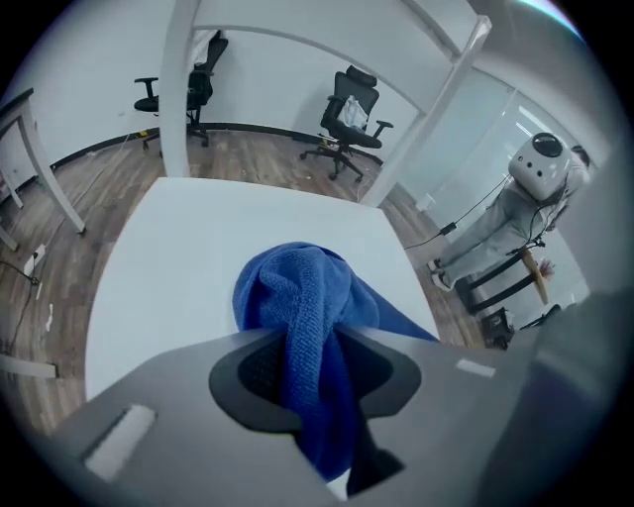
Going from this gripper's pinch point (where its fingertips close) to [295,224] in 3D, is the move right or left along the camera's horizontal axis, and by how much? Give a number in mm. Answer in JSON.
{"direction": "left", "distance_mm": 29}

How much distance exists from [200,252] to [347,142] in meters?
1.53

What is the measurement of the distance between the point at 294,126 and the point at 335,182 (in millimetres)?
1144

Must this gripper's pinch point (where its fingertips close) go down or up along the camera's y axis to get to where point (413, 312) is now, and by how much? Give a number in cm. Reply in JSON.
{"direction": "down", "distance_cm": 3.3}

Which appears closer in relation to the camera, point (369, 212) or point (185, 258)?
point (185, 258)

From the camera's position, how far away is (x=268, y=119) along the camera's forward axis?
1.42 m

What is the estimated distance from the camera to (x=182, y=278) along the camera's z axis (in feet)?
0.34

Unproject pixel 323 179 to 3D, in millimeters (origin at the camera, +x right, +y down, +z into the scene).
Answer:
(94, -602, 1218)

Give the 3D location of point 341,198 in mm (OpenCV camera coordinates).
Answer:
(226, -400, 1128)

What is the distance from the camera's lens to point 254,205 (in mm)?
176

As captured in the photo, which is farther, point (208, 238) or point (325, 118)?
point (325, 118)

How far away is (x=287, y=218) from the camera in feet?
0.60

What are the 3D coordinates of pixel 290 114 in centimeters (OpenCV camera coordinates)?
(-26.7, -166.2, 145.3)

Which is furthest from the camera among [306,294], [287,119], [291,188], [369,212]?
[287,119]

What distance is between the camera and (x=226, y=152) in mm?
1015

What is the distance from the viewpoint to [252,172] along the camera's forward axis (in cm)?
94.2

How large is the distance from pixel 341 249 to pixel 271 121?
2.08 meters

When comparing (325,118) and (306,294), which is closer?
(306,294)

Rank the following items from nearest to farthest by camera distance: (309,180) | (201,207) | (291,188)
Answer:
(201,207), (291,188), (309,180)

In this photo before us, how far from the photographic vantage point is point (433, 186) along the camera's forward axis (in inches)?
69.77

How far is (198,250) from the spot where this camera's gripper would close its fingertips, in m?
0.13

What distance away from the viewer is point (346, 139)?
3.783 ft

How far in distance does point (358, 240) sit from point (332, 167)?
1.52 meters

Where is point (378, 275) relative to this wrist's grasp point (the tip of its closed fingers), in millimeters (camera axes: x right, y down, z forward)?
(80, -18, 76)

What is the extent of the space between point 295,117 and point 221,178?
1.44 metres

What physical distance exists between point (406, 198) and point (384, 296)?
7.555 ft

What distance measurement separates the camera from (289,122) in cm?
153.8
